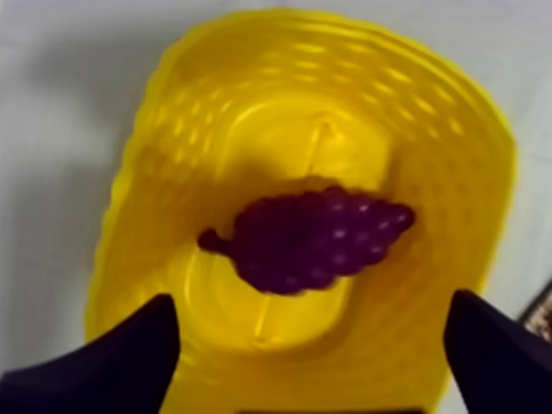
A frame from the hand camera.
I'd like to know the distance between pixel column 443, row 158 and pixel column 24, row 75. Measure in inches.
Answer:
13.2 inches
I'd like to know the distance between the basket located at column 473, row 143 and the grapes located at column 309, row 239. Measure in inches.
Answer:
4.4 inches
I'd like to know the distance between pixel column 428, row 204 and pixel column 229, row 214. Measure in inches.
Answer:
5.4 inches
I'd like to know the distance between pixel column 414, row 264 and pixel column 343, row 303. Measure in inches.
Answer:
2.6 inches
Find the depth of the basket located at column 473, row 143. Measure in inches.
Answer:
8.7 inches
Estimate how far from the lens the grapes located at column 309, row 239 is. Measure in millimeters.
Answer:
257 millimeters
